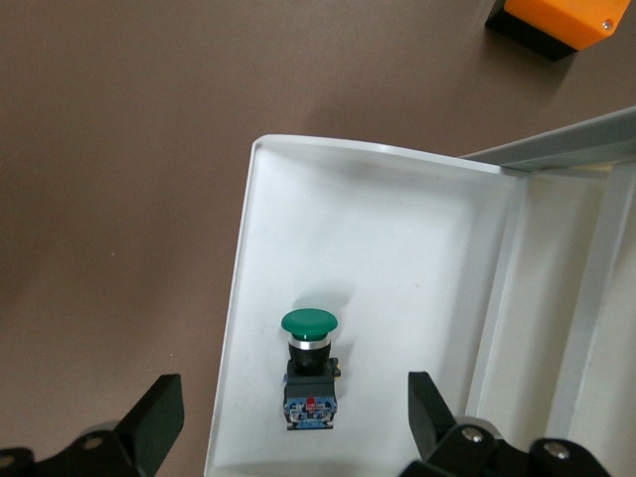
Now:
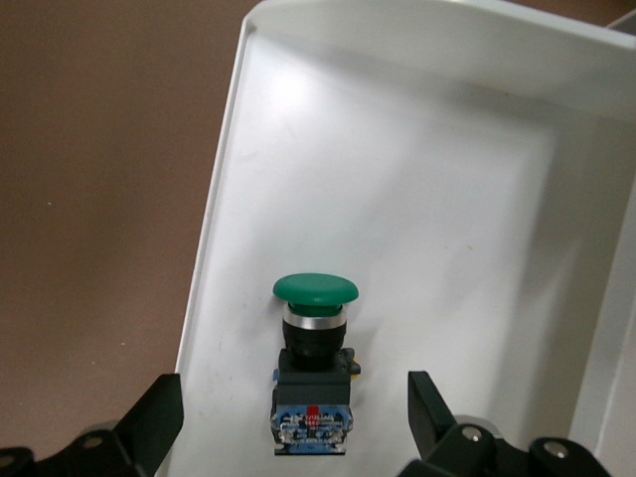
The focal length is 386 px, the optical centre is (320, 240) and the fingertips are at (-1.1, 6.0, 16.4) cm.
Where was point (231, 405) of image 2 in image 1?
[256, 399]
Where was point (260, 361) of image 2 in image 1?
[275, 368]
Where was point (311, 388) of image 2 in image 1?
[309, 386]
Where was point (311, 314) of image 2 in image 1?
[306, 339]
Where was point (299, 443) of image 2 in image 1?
[302, 422]
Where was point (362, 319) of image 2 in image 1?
[343, 337]
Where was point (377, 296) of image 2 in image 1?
[352, 321]
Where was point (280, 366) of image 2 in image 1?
[288, 372]
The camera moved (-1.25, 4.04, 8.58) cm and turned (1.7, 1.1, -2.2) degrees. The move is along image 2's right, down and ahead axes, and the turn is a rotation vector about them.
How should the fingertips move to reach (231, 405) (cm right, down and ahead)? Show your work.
In image 1: (256, 399)
Lens distortion: small
Without the rotation = (256, 399) rotated by (-1.7, -1.1, 2.2) degrees = (241, 410)
Disparity in x = 241 - 231 = 10 px
Pixels from centre = 241 - 320 = -79 px
Depth = (focal length * move right - pixels from centre * move ahead) / disparity = (386 * (-1.25) - (-79) * 8.58) / 10 = (-482.5 - (-677.82)) / 10 = 195.32 / 10 = 19.5 cm
Right of the camera = (x - centre x) * depth / focal length = (231 - 320) * 19.5 / 386 = -4.5 cm
Down from the camera = (y - centre y) * depth / focal length = (405 - 240) * 19.5 / 386 = 8.3 cm
Offset = (right, down, depth) - fingertips = (-4.5, 8.3, 19.5) - (-1.1, 6.0, 16.4) = (-3.4, 2.3, 3.1) cm
If I closed now, would that point be between the fingertips? no
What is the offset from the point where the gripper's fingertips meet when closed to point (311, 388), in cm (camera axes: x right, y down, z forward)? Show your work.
In image 1: (309, 386)
Lens distortion: small, but the parallax is too slight for a reliable depth
Depth ~ 16.7 cm
Right of the camera = (x - centre x) * depth / focal length = (311 - 320) * 16.7 / 386 = -0.4 cm
Down from the camera = (y - centre y) * depth / focal length = (388 - 240) * 16.7 / 386 = 6.4 cm
Offset = (right, down, depth) - fingertips = (-0.4, 6.4, 16.7) - (-1.1, 6.0, 16.4) = (0.7, 0.4, 0.3) cm
If I closed now, would that point be between the fingertips? yes
